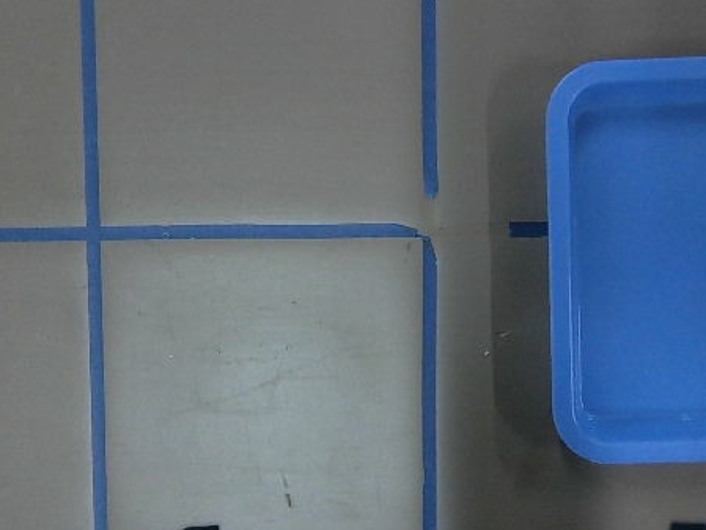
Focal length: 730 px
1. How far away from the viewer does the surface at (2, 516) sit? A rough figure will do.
Roughly 0.55 m.
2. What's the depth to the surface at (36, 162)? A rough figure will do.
0.54 m from the camera.
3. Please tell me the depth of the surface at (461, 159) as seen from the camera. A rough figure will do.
About 0.51 m from the camera.
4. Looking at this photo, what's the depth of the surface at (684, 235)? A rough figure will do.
About 0.50 m from the camera.
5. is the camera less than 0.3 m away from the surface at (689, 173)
no
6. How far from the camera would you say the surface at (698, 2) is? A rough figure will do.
The depth is 0.49 m.
